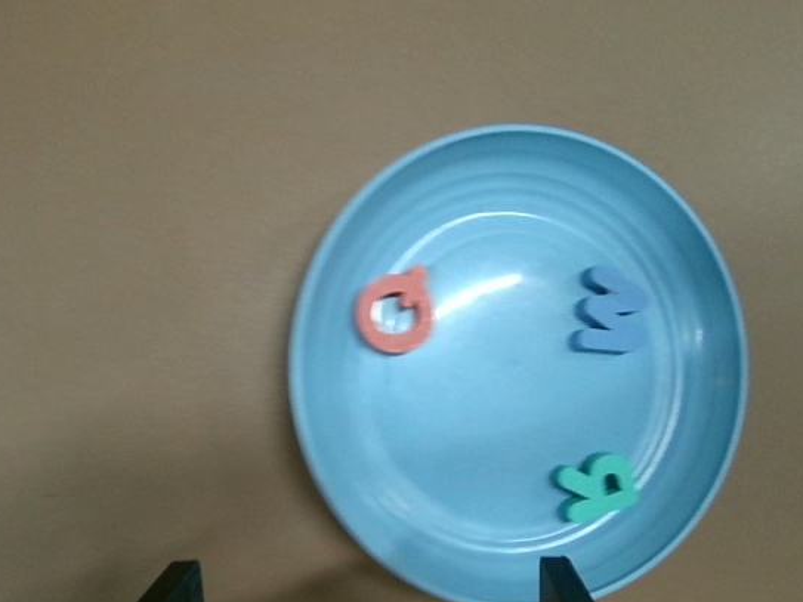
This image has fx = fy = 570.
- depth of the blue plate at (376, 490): 0.229 meters
